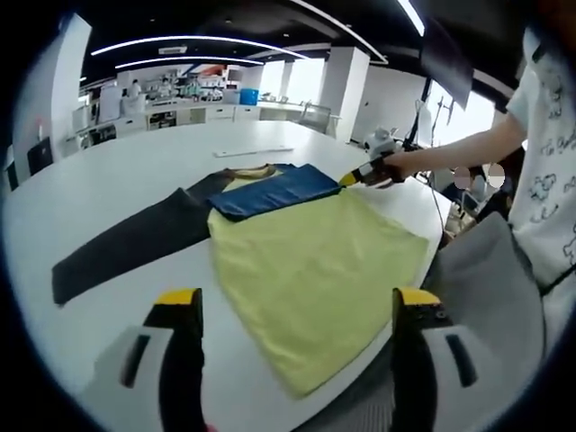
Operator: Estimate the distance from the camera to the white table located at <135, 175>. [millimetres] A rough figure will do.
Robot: 353 mm
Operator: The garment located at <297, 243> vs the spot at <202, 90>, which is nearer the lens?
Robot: The garment located at <297, 243>
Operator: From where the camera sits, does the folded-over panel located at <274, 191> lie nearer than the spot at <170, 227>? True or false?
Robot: False
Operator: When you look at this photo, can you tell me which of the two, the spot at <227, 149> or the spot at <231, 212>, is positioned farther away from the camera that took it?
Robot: The spot at <227, 149>
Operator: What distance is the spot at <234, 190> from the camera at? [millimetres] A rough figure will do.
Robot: 365 mm
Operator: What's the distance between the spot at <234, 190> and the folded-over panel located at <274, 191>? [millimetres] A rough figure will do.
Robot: 82 mm
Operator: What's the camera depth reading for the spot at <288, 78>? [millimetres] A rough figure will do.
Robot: 5480 mm
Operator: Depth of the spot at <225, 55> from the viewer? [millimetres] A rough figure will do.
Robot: 4806 mm
